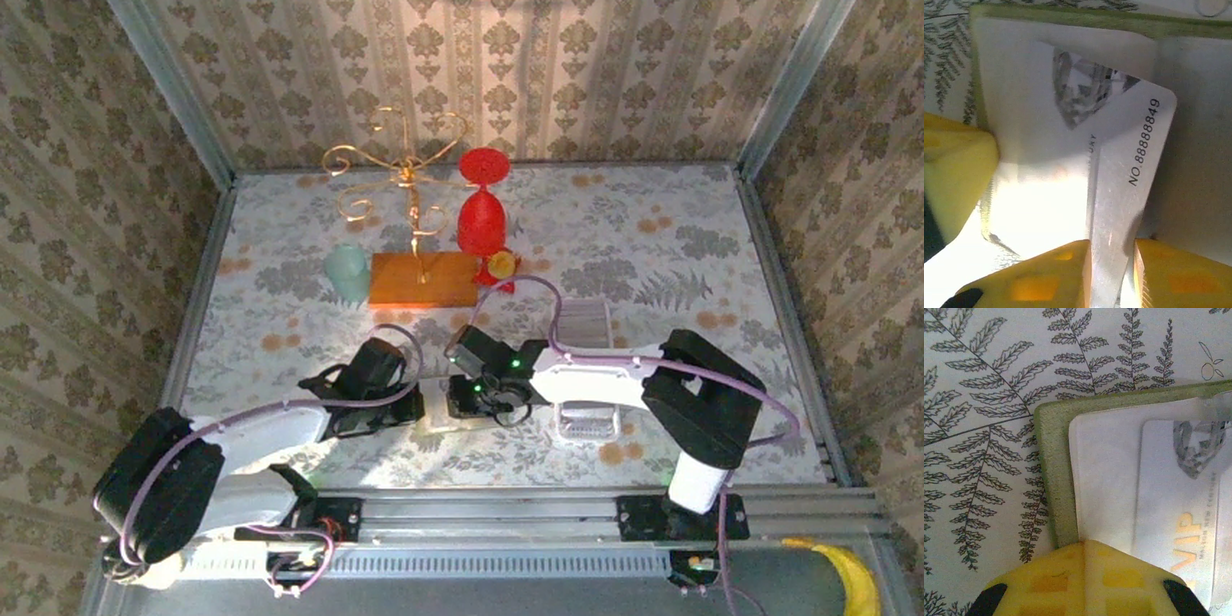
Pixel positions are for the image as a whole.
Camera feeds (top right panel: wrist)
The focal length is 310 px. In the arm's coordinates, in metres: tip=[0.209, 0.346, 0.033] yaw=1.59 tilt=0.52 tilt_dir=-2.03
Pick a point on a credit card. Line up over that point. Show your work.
Credit card: pixel (1130, 162)
Where the gripper would land: (1125, 239)
Gap right in the image ≈ 0.003 m
Gap up in the image ≈ 0.028 m
Image right, in the arm's axes = (cos(yaw), sin(yaw)) = (cos(1.59), sin(1.59)) = (-0.019, 1.000)
Image up, in the arm's axes = (-sin(yaw), cos(yaw)) = (-1.000, -0.019)
Move = gap right * image right + gap up * image up = 0.003 * (-0.019, 1.000) + 0.028 * (-1.000, -0.019) = (-0.028, 0.002) m
Goal = tip + move = (0.209, 0.346) + (-0.028, 0.002) = (0.181, 0.348) m
Distance to move = sqrt((-0.028)^2 + 0.002^2) = 0.028 m
Lined up before the move (within 0.02 m)? 0.028 >= 0.02, so no
